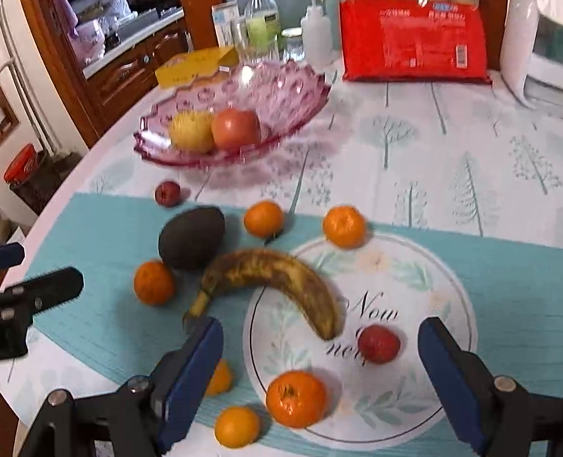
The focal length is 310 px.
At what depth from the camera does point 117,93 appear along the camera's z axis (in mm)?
1297

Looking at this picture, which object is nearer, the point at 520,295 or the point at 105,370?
the point at 520,295

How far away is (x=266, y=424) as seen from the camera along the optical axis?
0.209 metres

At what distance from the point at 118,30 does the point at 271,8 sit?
1200mm

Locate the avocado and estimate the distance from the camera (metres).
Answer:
[191,238], 0.280 metres

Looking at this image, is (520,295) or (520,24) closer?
(520,295)

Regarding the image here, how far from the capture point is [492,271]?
0.248 metres

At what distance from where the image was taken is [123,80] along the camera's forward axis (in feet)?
4.308

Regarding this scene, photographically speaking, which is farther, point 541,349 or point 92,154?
point 92,154

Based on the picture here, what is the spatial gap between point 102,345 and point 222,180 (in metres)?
0.248

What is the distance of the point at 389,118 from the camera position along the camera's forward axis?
1.390 ft

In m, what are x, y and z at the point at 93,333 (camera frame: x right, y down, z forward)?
(-0.215, 0.113, 0.286)

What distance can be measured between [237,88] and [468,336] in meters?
0.487

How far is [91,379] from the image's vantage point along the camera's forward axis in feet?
0.826

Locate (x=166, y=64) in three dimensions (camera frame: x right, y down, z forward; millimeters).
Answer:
(-295, -402, 649)

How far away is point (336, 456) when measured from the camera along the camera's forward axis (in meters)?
0.183

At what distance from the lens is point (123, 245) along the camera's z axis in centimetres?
35.7

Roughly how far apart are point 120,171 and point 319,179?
0.335 meters
